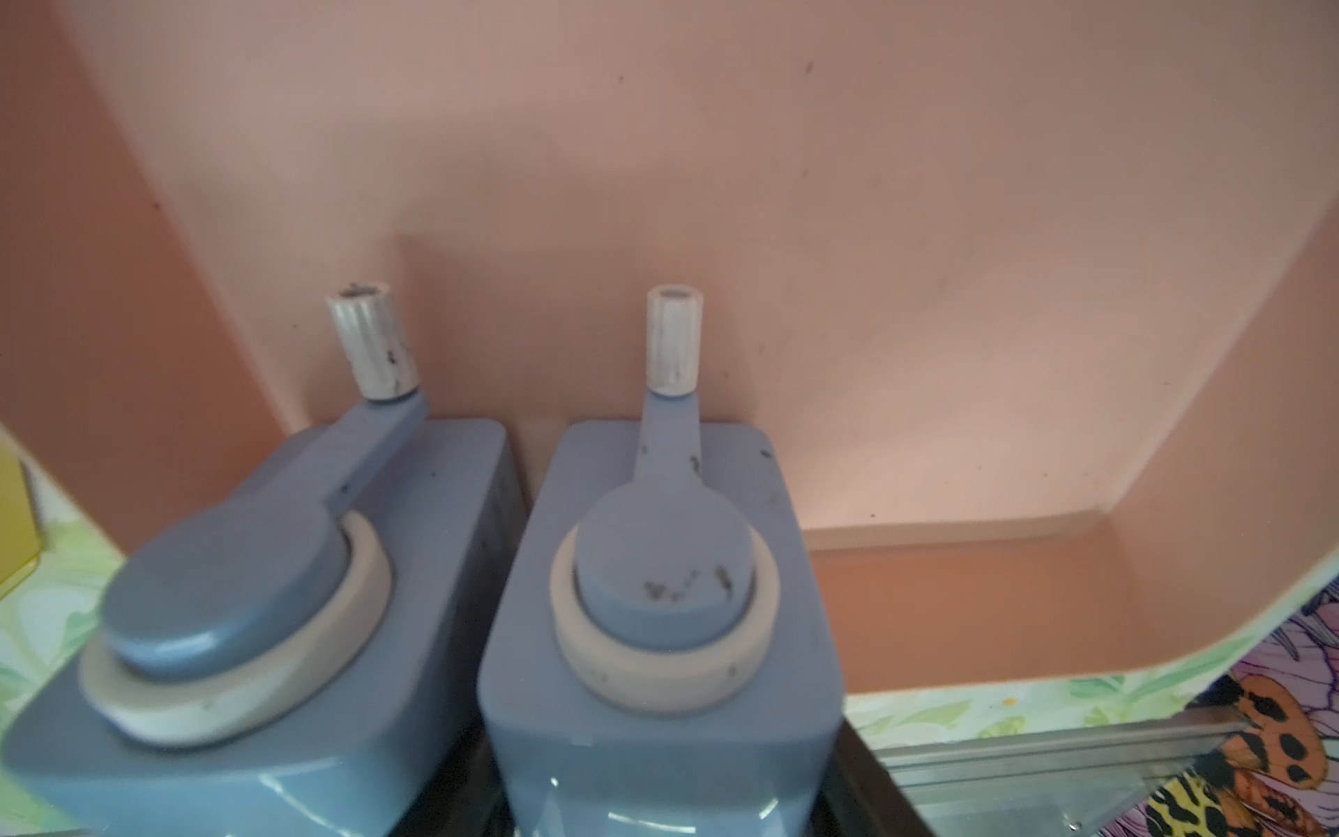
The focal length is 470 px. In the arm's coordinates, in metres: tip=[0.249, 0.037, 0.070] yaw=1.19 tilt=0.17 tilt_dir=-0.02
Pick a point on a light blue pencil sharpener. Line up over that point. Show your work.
Light blue pencil sharpener: at (262, 702)
Spot straight below the gripper: (650, 497)
Offset right in the picture ≈ -0.054 m
Offset up in the picture ≈ 0.033 m (as if seen from straight overhead; perspective puts the point's pixel below the landing spot)
Picture right, in the arm's axes = (cos(yaw), sin(yaw)) = (cos(1.19), sin(1.19)) = (0.372, 0.928)
Picture up, in the arm's axes = (-sin(yaw), cos(yaw)) = (-0.928, 0.372)
Move = offset right × picture right + offset up × picture up = -0.054 × (0.372, 0.928) + 0.033 × (-0.928, 0.372) = (-0.051, -0.038) m
Goal = tip + move = (0.249, 0.037) + (-0.051, -0.038) = (0.198, -0.001) m
Length of the move = √((-0.051)² + (-0.038)²) = 0.064 m
Lined up to begin with (within 0.02 m)? 0.064 ≥ 0.02, so no
